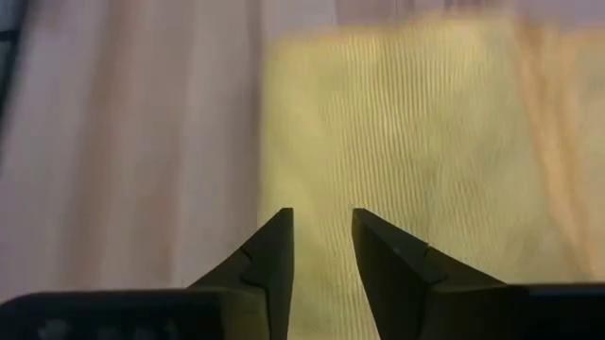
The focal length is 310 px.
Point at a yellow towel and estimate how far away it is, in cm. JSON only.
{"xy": [398, 138], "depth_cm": 14.7}
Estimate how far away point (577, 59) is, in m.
0.14
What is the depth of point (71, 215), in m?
0.18
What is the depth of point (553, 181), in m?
0.13
